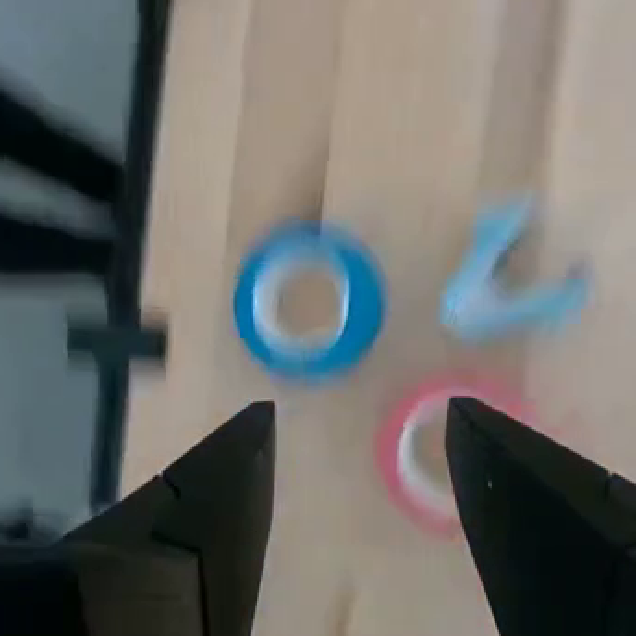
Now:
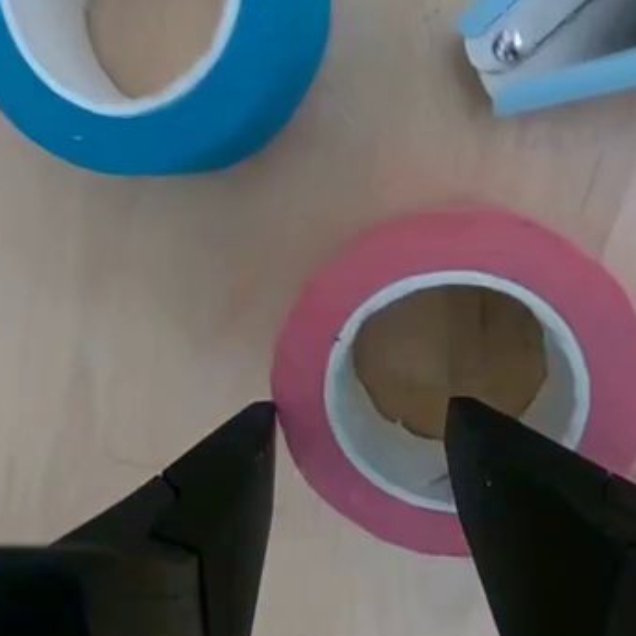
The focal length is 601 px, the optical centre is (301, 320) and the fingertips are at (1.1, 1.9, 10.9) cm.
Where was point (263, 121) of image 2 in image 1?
[360, 342]
